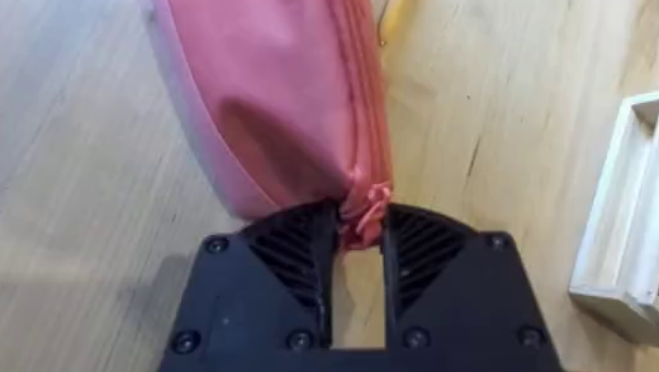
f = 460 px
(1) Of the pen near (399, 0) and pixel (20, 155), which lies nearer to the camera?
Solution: pixel (20, 155)
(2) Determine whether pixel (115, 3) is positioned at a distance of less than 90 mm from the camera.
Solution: no
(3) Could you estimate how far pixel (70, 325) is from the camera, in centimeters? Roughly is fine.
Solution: 20 cm
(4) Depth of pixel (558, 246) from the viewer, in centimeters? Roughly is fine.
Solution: 35 cm
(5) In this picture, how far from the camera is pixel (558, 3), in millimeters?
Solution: 365 mm
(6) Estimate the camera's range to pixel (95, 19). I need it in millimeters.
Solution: 214 mm
